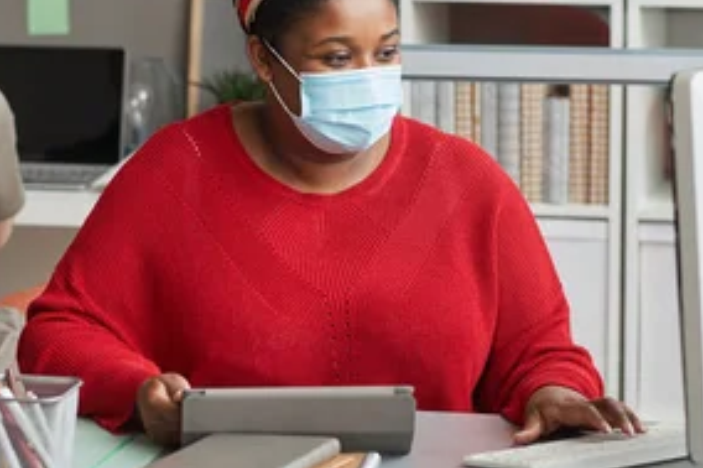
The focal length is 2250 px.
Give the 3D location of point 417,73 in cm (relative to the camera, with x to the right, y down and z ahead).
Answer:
(10, -24, 342)

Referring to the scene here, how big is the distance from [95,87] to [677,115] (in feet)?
7.93

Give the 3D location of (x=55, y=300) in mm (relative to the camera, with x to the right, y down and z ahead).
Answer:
(-312, 70, 2361)

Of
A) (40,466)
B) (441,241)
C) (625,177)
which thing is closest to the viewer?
(40,466)

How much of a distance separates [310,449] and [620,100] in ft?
6.46

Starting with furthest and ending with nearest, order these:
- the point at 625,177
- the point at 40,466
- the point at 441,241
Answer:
the point at 625,177 → the point at 441,241 → the point at 40,466

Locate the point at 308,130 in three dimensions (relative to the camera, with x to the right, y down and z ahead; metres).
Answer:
(-0.05, -0.11, 2.35)

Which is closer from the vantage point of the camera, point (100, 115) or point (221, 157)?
point (221, 157)

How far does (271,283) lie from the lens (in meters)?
2.33

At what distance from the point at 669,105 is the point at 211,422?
20.9 inches

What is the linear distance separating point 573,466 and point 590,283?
180cm

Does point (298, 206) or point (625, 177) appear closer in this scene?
point (298, 206)

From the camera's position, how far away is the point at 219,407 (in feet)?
6.95

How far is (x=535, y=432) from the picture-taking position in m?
2.20

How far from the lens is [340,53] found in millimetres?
2388

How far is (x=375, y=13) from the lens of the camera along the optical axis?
240cm

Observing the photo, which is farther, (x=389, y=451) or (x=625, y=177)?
(x=625, y=177)

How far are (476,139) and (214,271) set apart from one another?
1.63 m

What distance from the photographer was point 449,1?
3.89 m

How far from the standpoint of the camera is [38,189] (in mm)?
3864

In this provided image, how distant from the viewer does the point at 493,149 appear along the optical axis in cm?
391

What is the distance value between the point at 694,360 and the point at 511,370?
0.48 metres

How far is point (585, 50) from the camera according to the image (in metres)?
3.39
